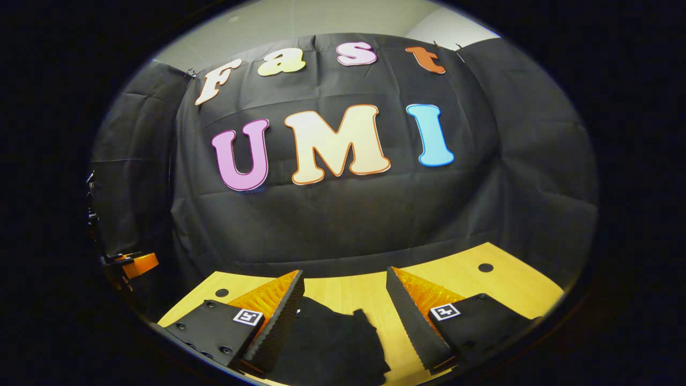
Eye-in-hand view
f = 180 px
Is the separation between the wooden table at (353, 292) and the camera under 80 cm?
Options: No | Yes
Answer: Yes
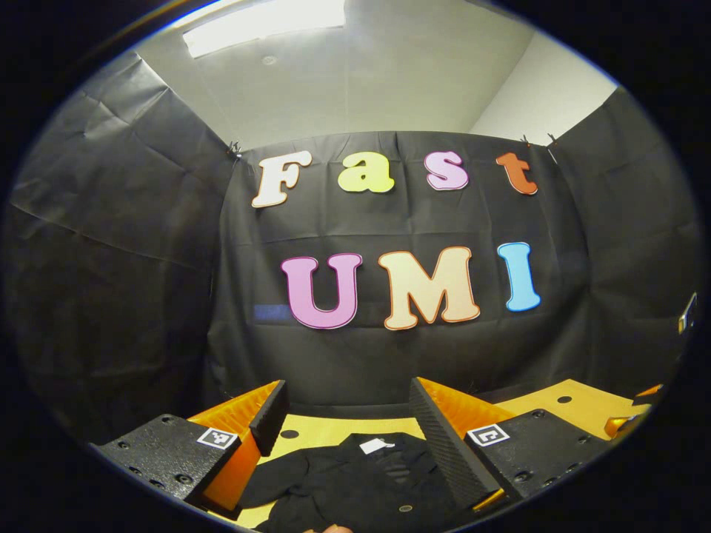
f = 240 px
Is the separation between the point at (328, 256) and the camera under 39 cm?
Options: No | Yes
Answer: No
